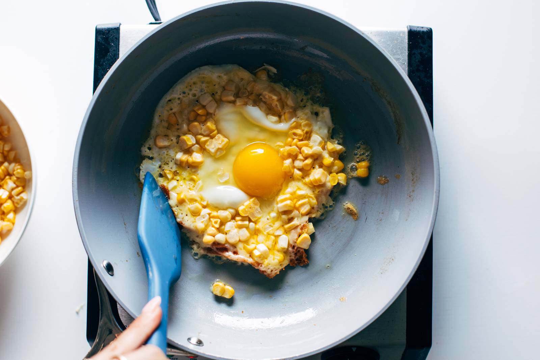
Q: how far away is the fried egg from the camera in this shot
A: 421 mm
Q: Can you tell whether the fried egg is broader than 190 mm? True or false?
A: False
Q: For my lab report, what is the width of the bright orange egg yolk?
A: 38 mm
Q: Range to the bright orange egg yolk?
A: 418 mm
